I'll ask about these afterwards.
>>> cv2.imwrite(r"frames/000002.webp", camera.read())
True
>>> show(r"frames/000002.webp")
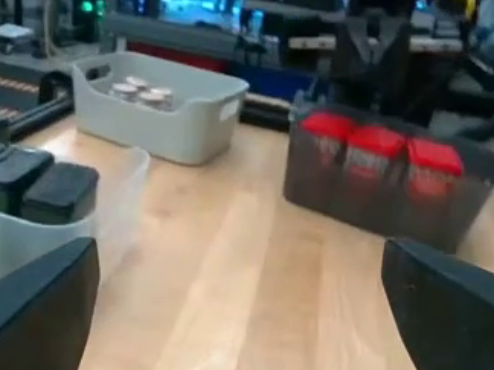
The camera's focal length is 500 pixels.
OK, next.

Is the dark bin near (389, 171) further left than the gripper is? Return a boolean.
False

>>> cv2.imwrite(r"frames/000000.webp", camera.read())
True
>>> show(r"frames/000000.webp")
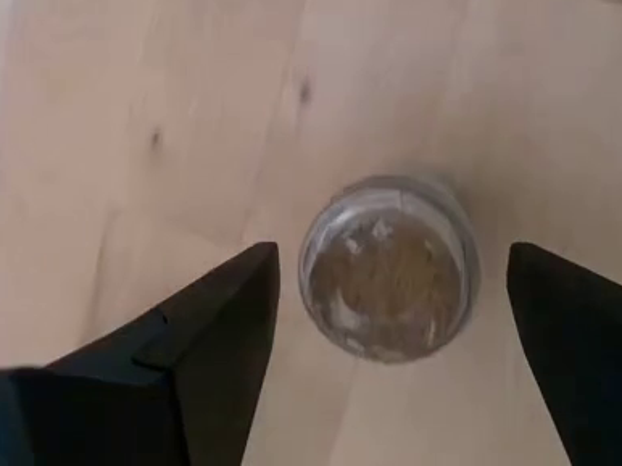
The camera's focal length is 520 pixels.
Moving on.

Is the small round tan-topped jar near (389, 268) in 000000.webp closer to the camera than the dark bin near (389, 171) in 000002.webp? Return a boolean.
True

